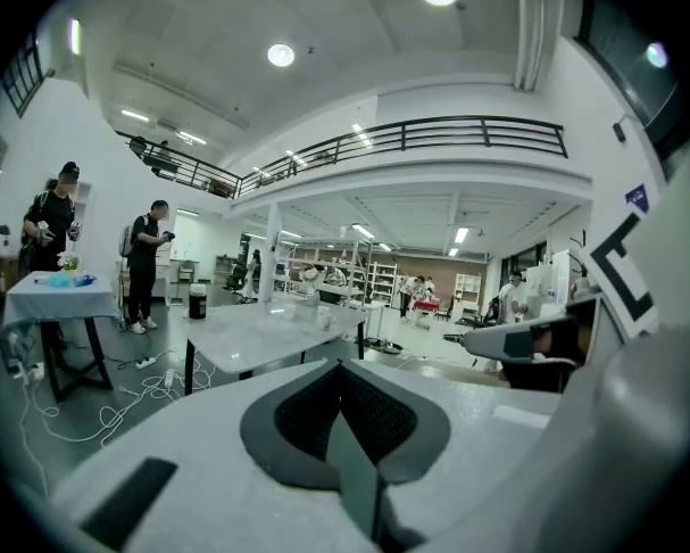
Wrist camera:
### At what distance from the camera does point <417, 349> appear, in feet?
The distance between the lens and point <417, 349> is 9.9 ft.

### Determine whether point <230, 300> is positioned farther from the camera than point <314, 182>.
Yes

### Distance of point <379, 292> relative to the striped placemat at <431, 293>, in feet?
I can't answer that: there isn't a striped placemat in the photo.

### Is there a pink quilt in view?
No

